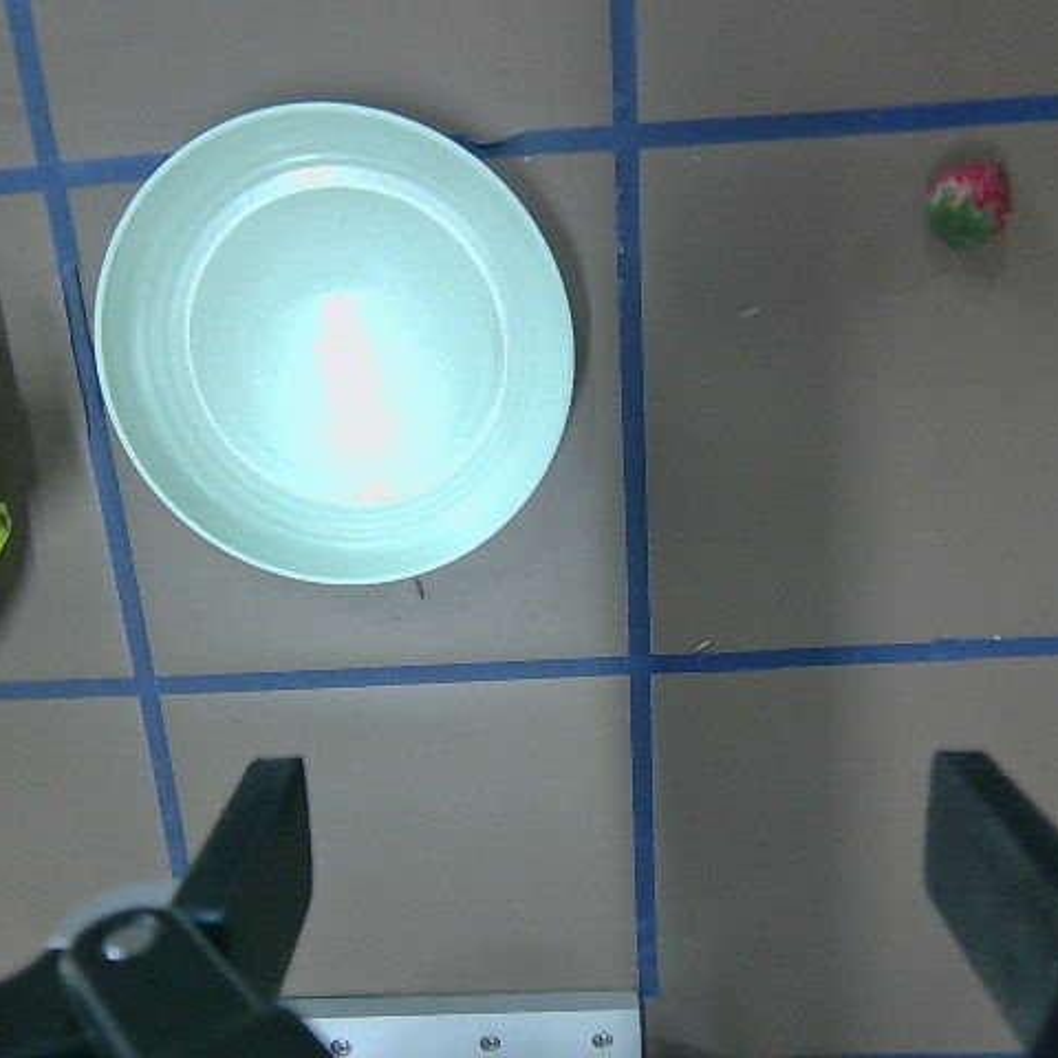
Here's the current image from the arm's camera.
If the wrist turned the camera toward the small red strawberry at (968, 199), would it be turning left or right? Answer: Right
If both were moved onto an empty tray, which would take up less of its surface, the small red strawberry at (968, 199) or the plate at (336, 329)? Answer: The small red strawberry
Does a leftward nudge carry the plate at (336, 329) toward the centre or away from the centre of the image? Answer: Away from the centre
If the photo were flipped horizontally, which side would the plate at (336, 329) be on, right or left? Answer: Right
